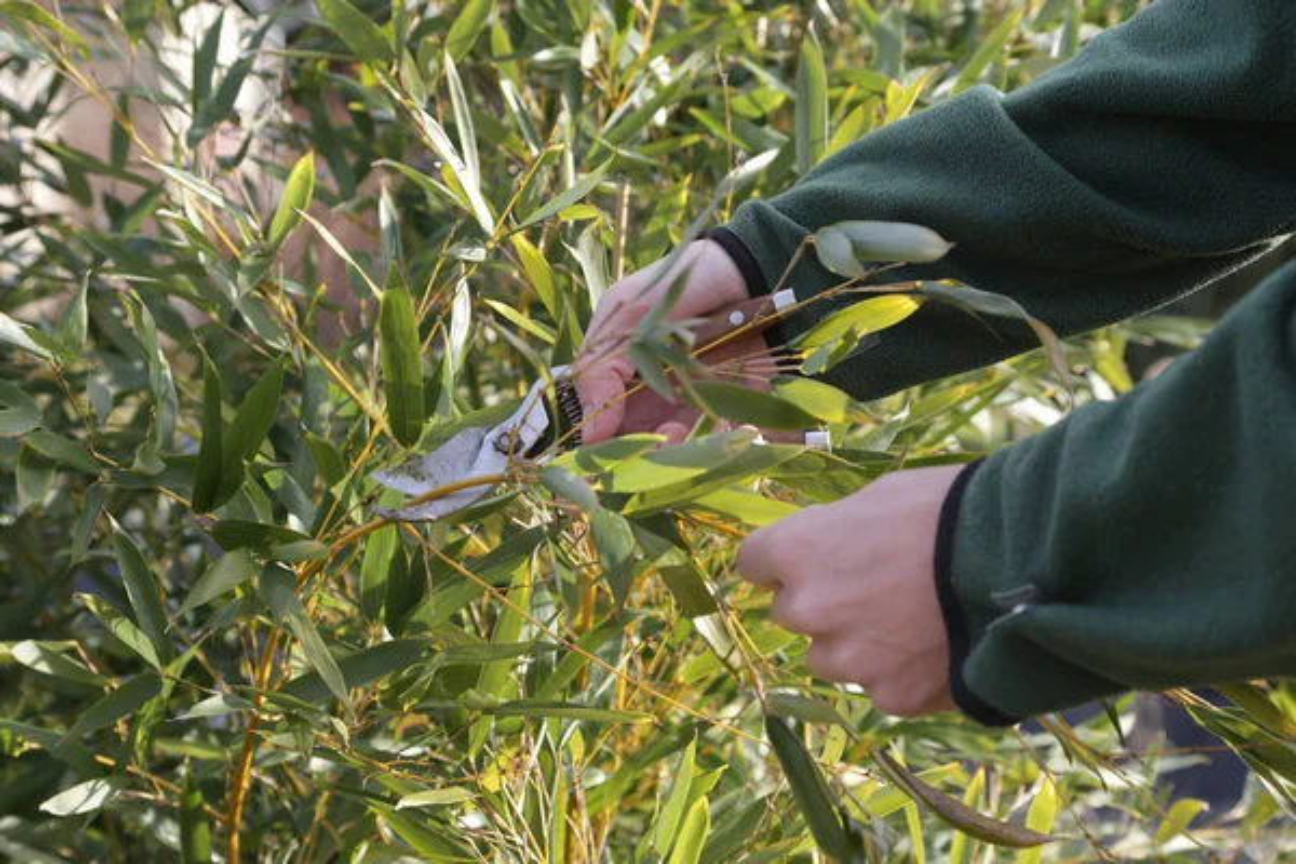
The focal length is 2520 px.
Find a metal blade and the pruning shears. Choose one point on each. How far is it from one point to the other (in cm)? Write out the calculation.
Metal blade: pixel (465, 461), depth ≈ 107.8 cm
Pruning shears: pixel (538, 424), depth ≈ 109.3 cm
Offset across the image ≈ 3.5 cm
Depth offset = 109.3 - 107.8 = 1.5 cm
Straight-line distance = √(offset across the image² + depth offset²) = √(3.5² + 1.5²) = 3.8 cm
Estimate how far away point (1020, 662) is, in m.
0.924
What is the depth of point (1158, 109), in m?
1.122
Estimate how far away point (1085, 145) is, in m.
1.143
